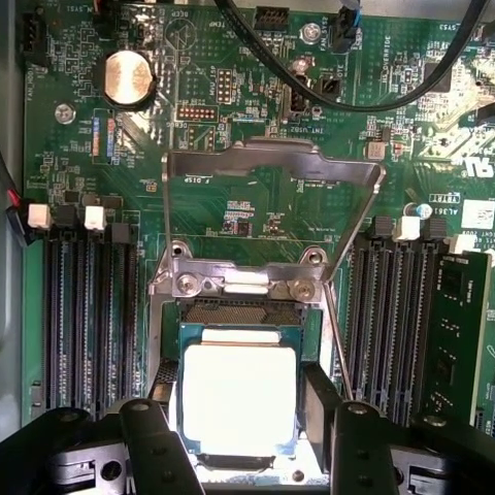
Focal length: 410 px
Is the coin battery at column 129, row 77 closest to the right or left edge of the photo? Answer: Left.
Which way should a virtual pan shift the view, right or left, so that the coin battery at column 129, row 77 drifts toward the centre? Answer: Left.
